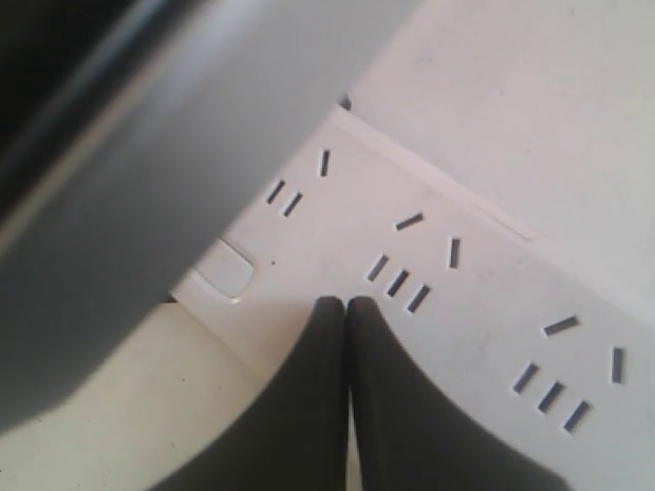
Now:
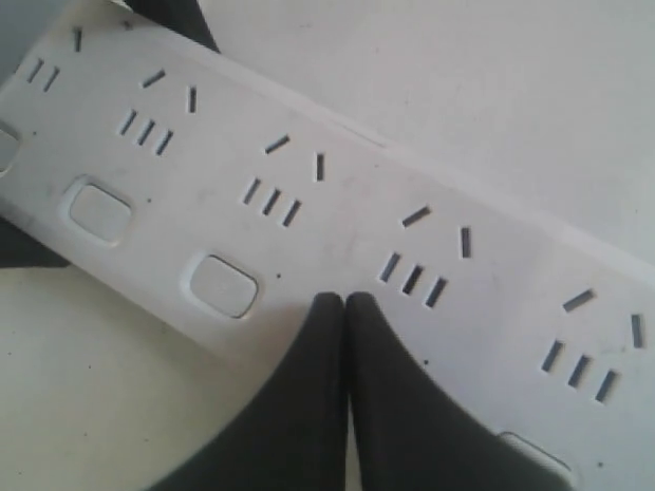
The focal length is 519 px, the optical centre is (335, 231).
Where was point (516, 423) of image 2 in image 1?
out of view
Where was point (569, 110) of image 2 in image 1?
out of view
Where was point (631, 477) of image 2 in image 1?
out of view
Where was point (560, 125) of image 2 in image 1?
out of view
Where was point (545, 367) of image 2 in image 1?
moved
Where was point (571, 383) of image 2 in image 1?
moved
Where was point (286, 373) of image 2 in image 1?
on the gripper
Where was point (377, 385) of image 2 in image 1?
on the gripper
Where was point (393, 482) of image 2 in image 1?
on the gripper
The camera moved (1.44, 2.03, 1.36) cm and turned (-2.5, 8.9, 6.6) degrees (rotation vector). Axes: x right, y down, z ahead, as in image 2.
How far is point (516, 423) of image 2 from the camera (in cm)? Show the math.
In image 1: out of view, so can't triangulate
Estimated depth ≈ 10.7 cm
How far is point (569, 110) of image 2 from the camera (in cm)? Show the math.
In image 1: out of view, so can't triangulate
Estimated depth ≈ 13.5 cm
